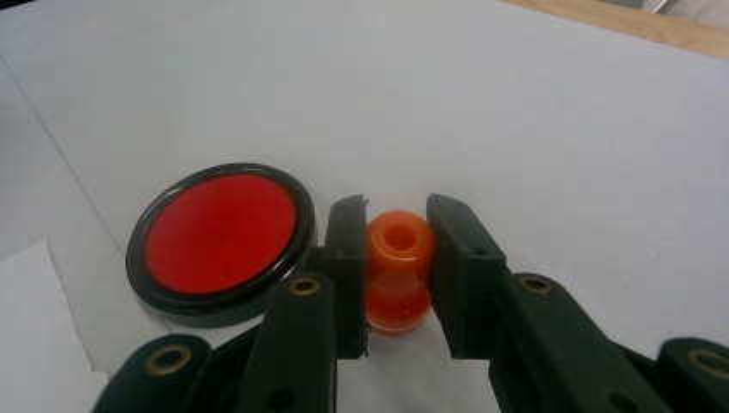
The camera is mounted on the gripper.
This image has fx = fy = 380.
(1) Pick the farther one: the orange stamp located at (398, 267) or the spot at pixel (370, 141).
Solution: The spot at pixel (370, 141).
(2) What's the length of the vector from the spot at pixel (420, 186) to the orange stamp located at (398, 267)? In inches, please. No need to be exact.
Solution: 3 inches.
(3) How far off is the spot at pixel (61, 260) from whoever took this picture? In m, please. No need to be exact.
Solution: 0.15 meters.
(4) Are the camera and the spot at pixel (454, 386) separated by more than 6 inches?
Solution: No.
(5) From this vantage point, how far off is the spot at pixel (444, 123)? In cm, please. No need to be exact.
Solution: 19 centimeters.
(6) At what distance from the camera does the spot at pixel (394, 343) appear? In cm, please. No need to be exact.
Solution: 11 centimeters.
